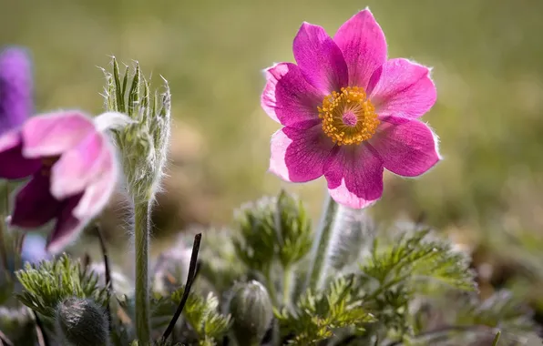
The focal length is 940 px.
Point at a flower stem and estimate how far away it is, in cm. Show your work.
Pixel: (322, 244)
Edge pixels: (312, 289), (331, 197)
Span in pixels = sqrt((331 - 312)^2 + (289 - 197)^2) = 94 px
True span ≈ 3.3 cm
Distance from the camera = focal length * true span / span in pixels = 940 * 3.3 / 94 = 33.0 cm
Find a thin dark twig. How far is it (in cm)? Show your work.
Pixel: (107, 273)
Edge pixels: (99, 225), (111, 330)
Span in pixels = sqrt((111 - 99)^2 + (330 - 225)^2) = 106 px
True span ≈ 3.7 cm
Distance from the camera = focal length * true span / span in pixels = 940 * 3.7 / 106 = 32.8 cm
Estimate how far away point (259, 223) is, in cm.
36.2
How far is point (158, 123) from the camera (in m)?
0.285
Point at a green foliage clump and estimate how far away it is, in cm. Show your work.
Pixel: (57, 284)
Edge pixels: (22, 285), (104, 287)
Span in pixels = sqrt((104 - 22)^2 + (287 - 285)^2) = 82 px
True span ≈ 2.7 cm
Distance from the camera = focal length * true span / span in pixels = 940 * 2.7 / 82 = 31.0 cm
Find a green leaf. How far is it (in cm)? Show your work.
Pixel: (419, 262)
Edge pixels: (368, 259), (473, 272)
Span in pixels = sqrt((473 - 368)^2 + (272 - 259)^2) = 106 px
True span ≈ 3.7 cm
Distance from the camera = focal length * true span / span in pixels = 940 * 3.7 / 106 = 32.8 cm
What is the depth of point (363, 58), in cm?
30.0
